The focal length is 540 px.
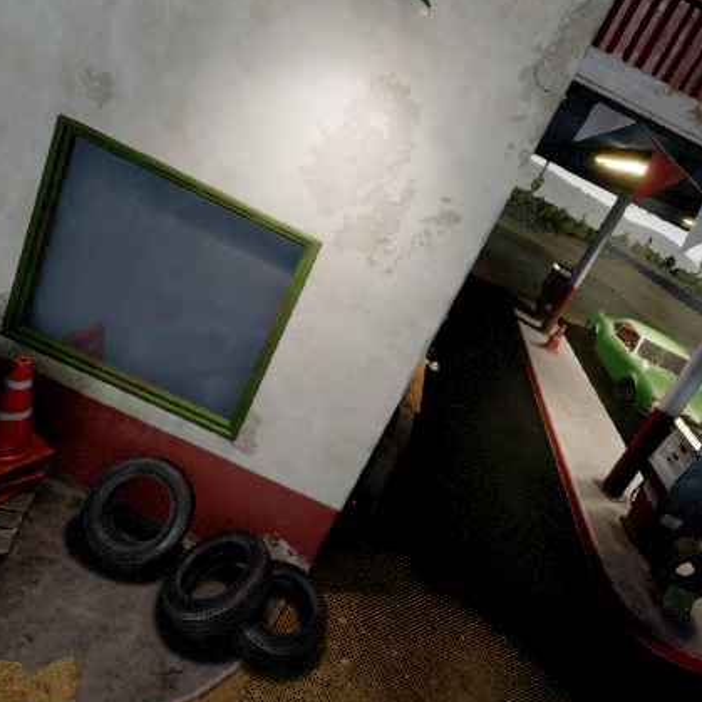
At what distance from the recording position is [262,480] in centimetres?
407

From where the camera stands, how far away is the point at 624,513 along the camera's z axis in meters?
6.92

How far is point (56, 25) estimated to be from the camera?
309cm

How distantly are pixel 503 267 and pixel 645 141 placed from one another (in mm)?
14926

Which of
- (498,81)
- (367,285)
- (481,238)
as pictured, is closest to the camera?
(498,81)

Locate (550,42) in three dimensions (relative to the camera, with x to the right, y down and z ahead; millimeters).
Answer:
(1073, -1665, 2611)

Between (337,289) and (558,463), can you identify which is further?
(558,463)

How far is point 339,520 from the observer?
5151 mm

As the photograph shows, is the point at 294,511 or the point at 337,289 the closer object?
the point at 337,289

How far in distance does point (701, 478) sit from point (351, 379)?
4.60m

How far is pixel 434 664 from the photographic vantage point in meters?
4.32

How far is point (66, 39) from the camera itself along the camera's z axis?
10.2 feet

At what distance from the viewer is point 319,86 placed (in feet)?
9.67

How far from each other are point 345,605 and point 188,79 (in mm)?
3909

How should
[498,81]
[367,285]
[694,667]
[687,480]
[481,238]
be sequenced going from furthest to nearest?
[687,480] → [694,667] → [367,285] → [481,238] → [498,81]

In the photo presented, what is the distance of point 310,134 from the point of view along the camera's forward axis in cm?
306

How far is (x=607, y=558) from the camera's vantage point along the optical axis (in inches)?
234

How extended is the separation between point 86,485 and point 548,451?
615 cm

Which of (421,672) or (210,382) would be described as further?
(421,672)

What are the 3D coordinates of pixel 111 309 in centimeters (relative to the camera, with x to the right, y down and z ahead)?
(-159, -31, 381)

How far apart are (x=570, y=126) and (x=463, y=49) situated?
5.41 metres

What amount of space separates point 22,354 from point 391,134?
296 centimetres

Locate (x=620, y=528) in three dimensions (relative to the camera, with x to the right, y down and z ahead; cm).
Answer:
(334, 215, 658)
